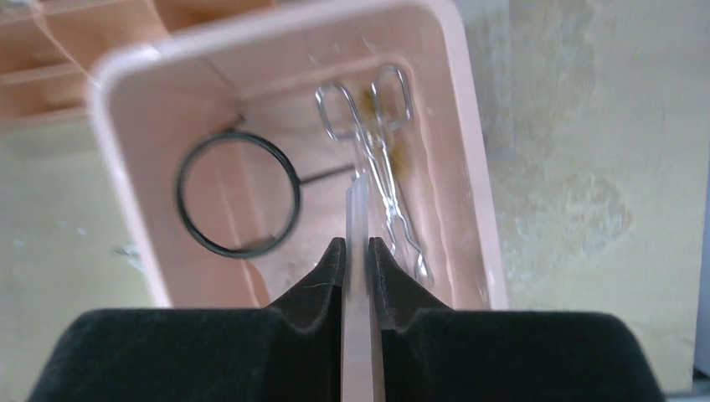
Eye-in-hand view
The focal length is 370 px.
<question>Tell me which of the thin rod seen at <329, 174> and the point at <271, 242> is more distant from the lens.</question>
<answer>the thin rod seen at <329, 174></answer>
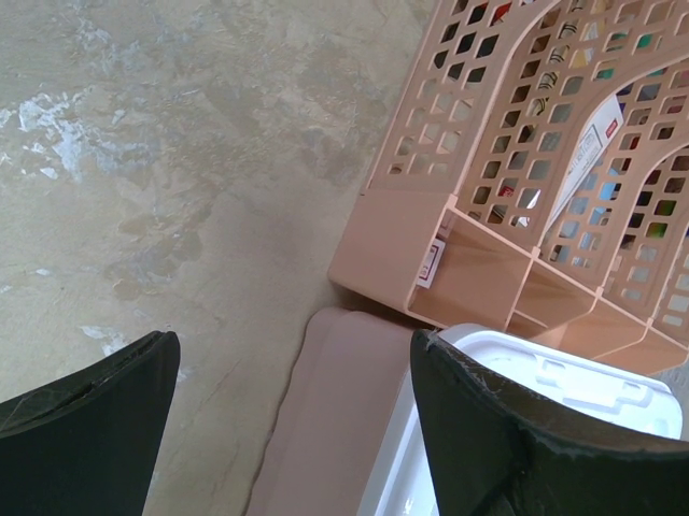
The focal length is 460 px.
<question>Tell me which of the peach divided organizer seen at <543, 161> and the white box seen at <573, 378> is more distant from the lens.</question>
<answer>the peach divided organizer</answer>
